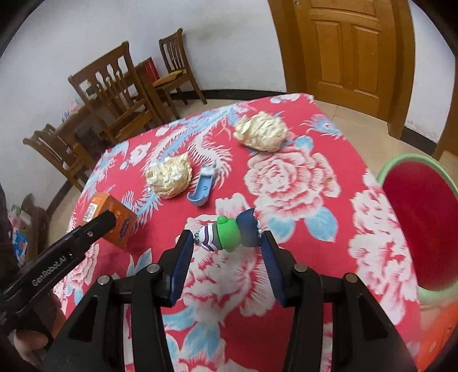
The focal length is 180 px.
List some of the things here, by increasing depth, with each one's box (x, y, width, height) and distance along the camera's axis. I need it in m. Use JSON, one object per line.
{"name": "orange box", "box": [81, 193, 56, 56], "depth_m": 0.161}
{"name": "crumpled cream paper ball", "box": [145, 153, 47, 46], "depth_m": 0.199}
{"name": "crumpled cream paper ball", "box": [233, 111, 54, 41], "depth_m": 0.204}
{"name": "wooden chair", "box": [68, 41, 88, 104], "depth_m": 0.930}
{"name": "wooden chair", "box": [153, 28, 54, 91], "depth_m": 1.359}

